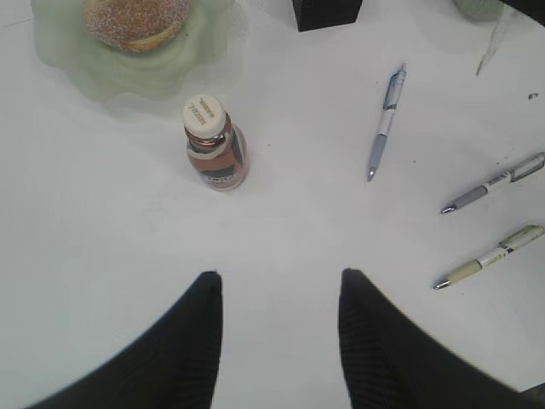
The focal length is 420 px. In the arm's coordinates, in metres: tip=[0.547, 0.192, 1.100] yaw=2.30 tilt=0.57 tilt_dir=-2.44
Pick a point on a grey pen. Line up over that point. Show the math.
Grey pen: at (398, 78)
Going straight down, the gripper lands at: (270, 283)
Error right in the image ≈ 0.147 m
Error up in the image ≈ 0.235 m
Image right, in the arm's axes = (cos(yaw), sin(yaw)) = (cos(2.30), sin(2.30)) = (-0.666, 0.746)
Image up, in the arm's axes = (-sin(yaw), cos(yaw)) = (-0.746, -0.666)
Move = error right × image right + error up × image up = 0.147 × (-0.666, 0.746) + 0.235 × (-0.746, -0.666) = (-0.273, -0.047) m
New position = tip + move = (0.547, 0.192) + (-0.273, -0.047) = (0.274, 0.145) m
Length of the move = √((-0.273)² + (-0.047)²) = 0.277 m
Lined up before moving (within 0.02 m)? 0.277 ≥ 0.02, so no
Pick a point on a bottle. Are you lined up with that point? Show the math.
Bottle: at (216, 144)
Going straight down, the gripper lands at: (270, 283)
Error right in the image ≈ -0.046 m
Error up in the image ≈ 0.114 m
Image right, in the arm's axes = (cos(yaw), sin(yaw)) = (cos(2.30), sin(2.30)) = (-0.666, 0.746)
Image up, in the arm's axes = (-sin(yaw), cos(yaw)) = (-0.746, -0.666)
Move = error right × image right + error up × image up = -0.046 × (-0.666, 0.746) + 0.114 × (-0.746, -0.666) = (-0.054, -0.110) m
New position = tip + move = (0.547, 0.192) + (-0.054, -0.110) = (0.493, 0.082) m
Length of the move = √((-0.054)² + (-0.110)²) = 0.123 m
Lined up (within 0.02 m)? 0.123 ≥ 0.02, so no
